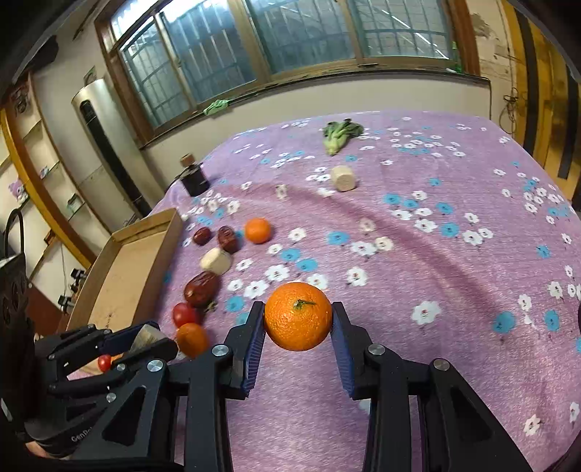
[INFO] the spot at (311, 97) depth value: 108.1 centimetres.
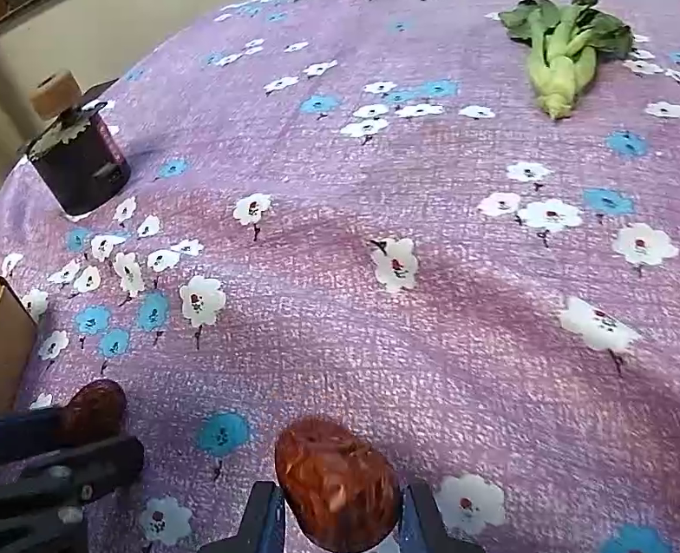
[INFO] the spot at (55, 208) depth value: 34.6 centimetres.
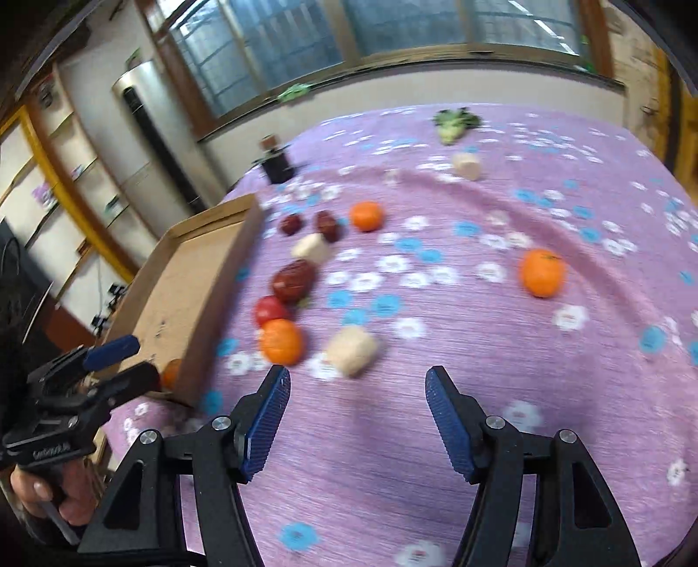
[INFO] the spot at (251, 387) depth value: 19.4 centimetres.
